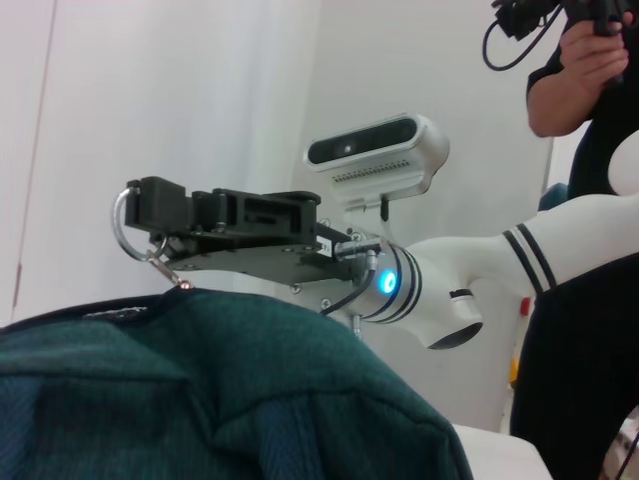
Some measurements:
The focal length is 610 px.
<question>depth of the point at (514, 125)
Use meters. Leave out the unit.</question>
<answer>1.386</answer>
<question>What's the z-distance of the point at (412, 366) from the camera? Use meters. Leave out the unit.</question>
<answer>1.383</answer>
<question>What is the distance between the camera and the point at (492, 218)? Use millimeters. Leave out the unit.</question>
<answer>1392</answer>
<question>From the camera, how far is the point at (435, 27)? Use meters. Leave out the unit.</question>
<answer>1.412</answer>
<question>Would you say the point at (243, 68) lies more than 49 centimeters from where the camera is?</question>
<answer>yep</answer>
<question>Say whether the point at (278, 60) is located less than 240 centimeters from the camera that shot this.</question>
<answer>yep</answer>
